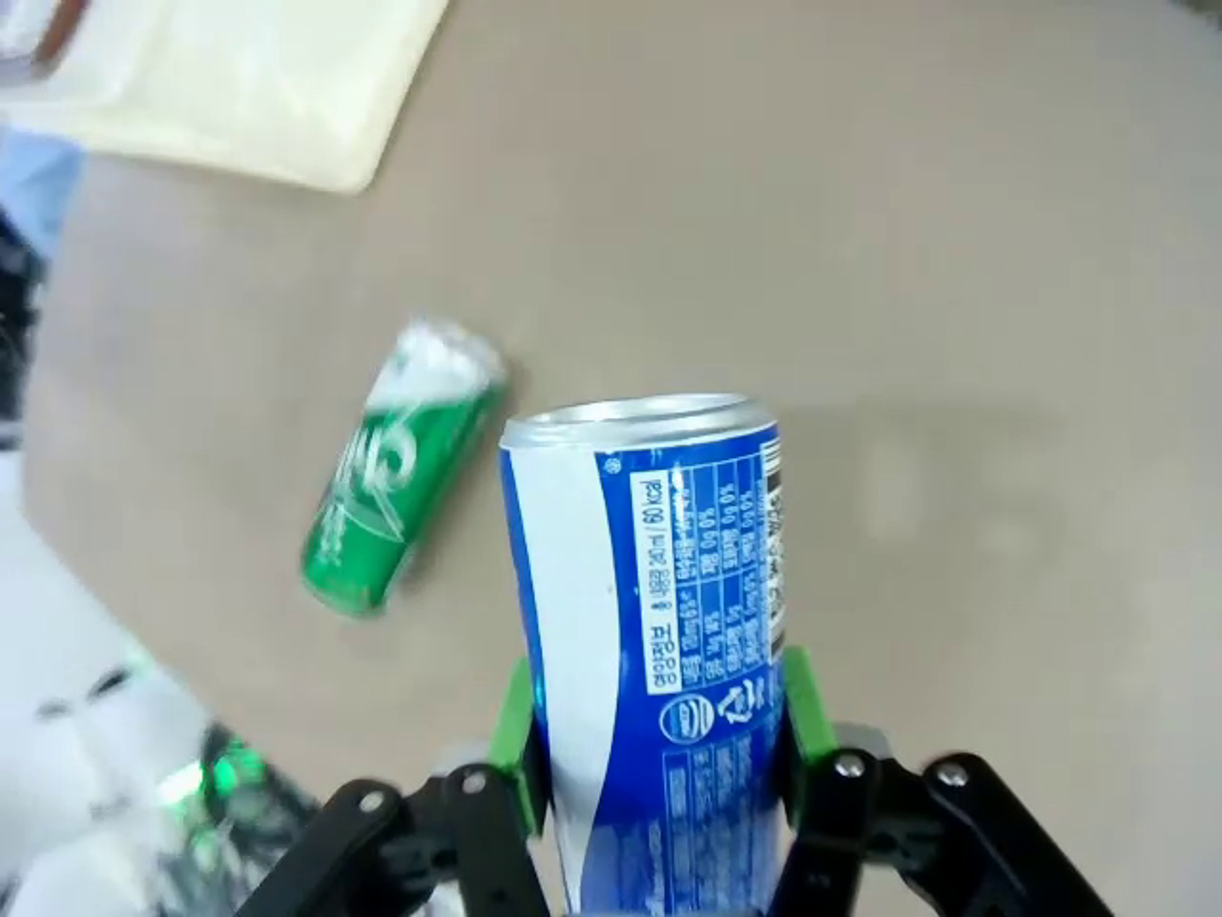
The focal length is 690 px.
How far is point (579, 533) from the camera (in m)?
0.101
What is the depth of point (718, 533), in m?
0.100
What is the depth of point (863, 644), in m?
0.260
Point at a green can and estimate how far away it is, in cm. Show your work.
Position in the image: (440, 386)
Edge pixels: (350, 442), (442, 493)
Apparent span = √((442 − 350)² + (493 − 442)²) = 105 px
Real span ≈ 4.6 cm
Depth = focal length × real span ÷ apparent span = 690 × 4.6 ÷ 105 = 30.2 cm
